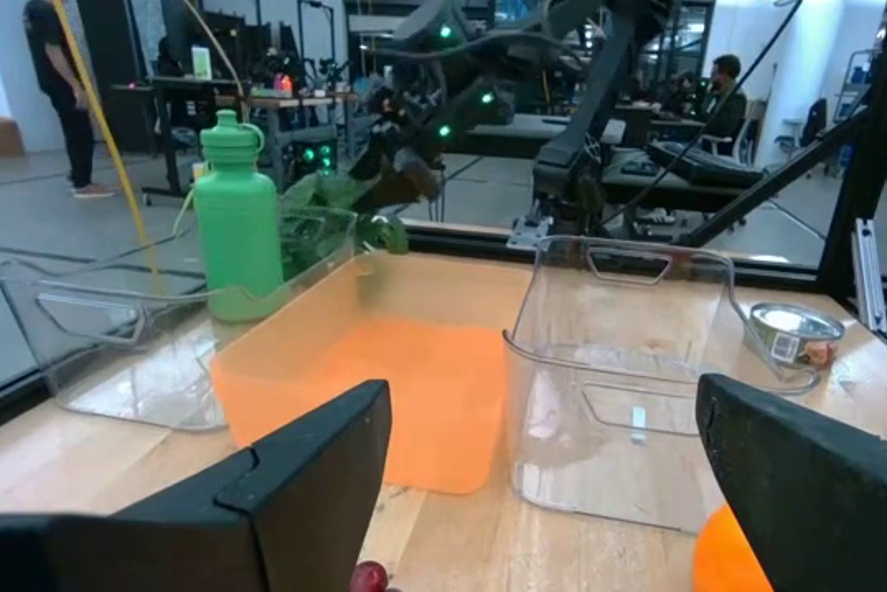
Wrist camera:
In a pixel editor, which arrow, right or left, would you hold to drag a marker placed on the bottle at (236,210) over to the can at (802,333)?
right
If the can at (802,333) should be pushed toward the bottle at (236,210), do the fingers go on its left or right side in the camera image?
right
